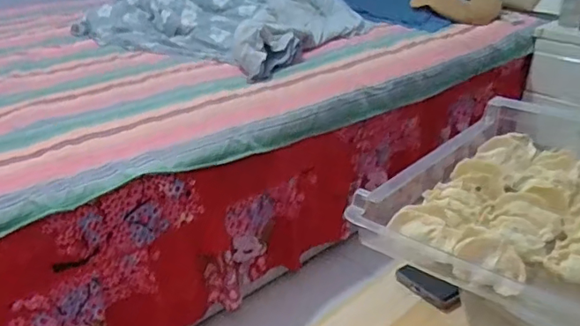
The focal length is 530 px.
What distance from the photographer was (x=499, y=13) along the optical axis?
82.78 inches

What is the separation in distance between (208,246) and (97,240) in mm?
275

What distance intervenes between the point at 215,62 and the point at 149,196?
613mm

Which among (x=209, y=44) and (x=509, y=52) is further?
(x=509, y=52)

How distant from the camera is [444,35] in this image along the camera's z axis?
6.057 ft

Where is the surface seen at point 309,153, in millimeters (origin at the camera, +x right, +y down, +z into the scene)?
(48, -23, 1351)

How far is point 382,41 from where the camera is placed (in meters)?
1.756

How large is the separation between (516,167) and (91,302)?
794 mm

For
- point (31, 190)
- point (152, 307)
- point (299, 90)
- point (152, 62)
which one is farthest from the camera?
point (152, 62)

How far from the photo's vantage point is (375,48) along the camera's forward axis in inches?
66.94

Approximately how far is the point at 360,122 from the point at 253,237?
43.4 cm

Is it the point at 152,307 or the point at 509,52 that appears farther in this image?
the point at 509,52

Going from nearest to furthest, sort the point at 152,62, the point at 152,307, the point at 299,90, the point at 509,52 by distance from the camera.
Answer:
the point at 152,307, the point at 299,90, the point at 152,62, the point at 509,52

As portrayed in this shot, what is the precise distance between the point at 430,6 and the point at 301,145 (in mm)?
984

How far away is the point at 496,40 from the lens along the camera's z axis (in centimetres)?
187.9

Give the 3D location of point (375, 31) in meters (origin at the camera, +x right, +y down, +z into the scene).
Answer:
(0.293, -0.453, 1.867)

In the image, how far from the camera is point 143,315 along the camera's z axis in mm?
1104

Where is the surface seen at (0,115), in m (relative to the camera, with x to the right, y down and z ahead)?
(-0.668, -0.109, 1.181)

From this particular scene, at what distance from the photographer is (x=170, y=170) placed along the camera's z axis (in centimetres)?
106.2

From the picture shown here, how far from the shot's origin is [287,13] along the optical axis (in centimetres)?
195.8

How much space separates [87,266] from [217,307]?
37.2 cm

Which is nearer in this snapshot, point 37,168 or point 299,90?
point 37,168

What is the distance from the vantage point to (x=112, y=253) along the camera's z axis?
1.015m
